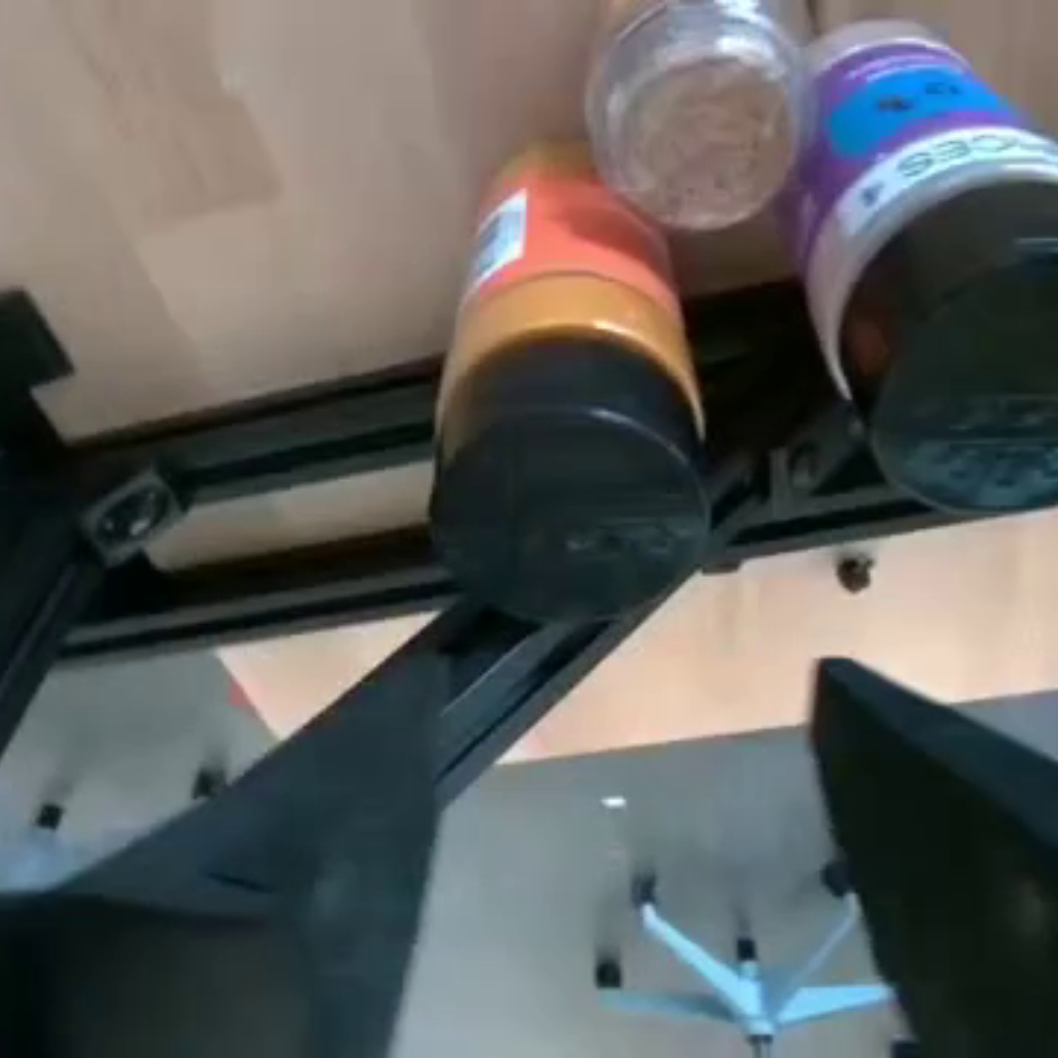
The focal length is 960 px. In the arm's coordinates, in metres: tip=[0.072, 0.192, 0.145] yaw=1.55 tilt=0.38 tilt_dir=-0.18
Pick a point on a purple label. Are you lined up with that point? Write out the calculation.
Purple label: pixel (900, 92)
Where the gripper would land: (637, 427)
Gap right in the image ≈ 0.044 m
Gap up in the image ≈ 0.033 m
Image right, in the arm's axes = (cos(yaw), sin(yaw)) = (cos(1.55), sin(1.55)) = (0.021, 1.000)
Image up, in the arm's axes = (-sin(yaw), cos(yaw)) = (-1.000, 0.021)
Move = gap right * image right + gap up * image up = 0.044 * (0.021, 1.000) + 0.033 * (-1.000, 0.021) = (-0.032, 0.045) m
New position = tip + move = (0.072, 0.192) + (-0.032, 0.045) = (0.040, 0.237) m
Length of the move = sqrt((-0.032)^2 + 0.045^2) = 0.055 m
Lined up (within 0.02 m)? 0.055 >= 0.02, so no
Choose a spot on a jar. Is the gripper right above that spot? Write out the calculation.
Jar: pixel (568, 504)
Where the gripper would land: (637, 427)
Gap right in the image ≈ -0.011 m
Gap up in the image ≈ -0.012 m
Image right, in the arm's axes = (cos(yaw), sin(yaw)) = (cos(1.55), sin(1.55)) = (0.021, 1.000)
Image up, in the arm's axes = (-sin(yaw), cos(yaw)) = (-1.000, 0.021)
Move = gap right * image right + gap up * image up = -0.011 * (0.021, 1.000) + (-0.012) * (-1.000, 0.021) = (0.012, -0.011) m
New position = tip + move = (0.072, 0.192) + (0.012, -0.011) = (0.084, 0.181) m
Length of the move = sqrt(0.012^2 + (-0.011)^2) = 0.016 m
Lined up (within 0.02 m)? 0.016 < 0.02, so yes
